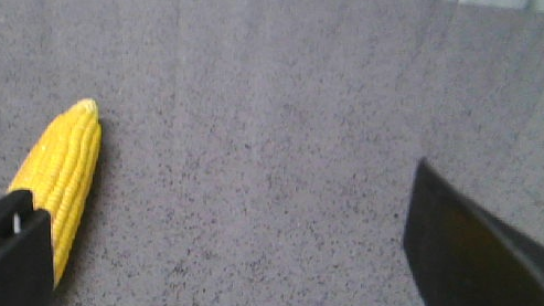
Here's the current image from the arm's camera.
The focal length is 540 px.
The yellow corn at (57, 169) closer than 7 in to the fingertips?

nope

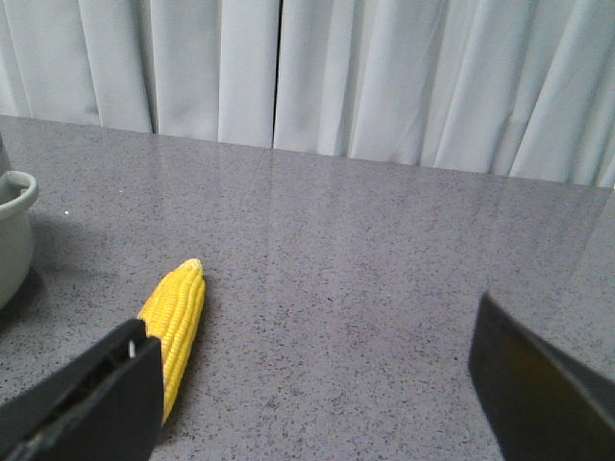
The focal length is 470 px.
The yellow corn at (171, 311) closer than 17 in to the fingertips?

yep

